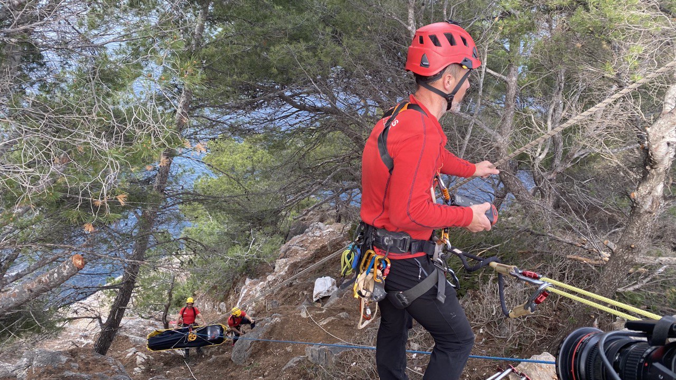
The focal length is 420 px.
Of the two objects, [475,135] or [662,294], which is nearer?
[662,294]

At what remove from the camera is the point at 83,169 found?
450cm

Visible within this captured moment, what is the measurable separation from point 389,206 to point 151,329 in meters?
15.8

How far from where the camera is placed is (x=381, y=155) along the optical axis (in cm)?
241

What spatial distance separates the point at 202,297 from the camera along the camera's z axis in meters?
18.9

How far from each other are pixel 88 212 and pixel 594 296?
5.21 meters

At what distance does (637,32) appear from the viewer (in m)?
4.05

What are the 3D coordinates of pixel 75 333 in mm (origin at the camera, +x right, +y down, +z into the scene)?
(-11526, 6303, 18453)

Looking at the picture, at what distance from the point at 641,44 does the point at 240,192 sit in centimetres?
1006

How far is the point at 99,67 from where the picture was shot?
4535 millimetres

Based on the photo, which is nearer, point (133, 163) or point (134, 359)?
point (133, 163)

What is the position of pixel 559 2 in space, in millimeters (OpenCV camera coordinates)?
(2536, -2149, 4805)

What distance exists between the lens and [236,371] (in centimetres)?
696

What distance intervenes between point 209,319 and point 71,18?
13269 mm

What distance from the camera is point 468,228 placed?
2412 millimetres

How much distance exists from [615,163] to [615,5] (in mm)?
1638

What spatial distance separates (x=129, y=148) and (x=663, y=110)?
494 centimetres

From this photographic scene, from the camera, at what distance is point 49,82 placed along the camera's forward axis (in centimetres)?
497

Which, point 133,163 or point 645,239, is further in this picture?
point 133,163

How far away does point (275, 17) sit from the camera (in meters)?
7.12

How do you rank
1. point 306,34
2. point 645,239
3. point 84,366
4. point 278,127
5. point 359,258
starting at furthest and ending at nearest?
point 278,127, point 306,34, point 84,366, point 645,239, point 359,258

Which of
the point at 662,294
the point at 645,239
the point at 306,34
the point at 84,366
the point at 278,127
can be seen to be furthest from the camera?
the point at 278,127

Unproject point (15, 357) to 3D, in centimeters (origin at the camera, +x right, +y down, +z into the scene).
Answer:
(-533, 276, 693)
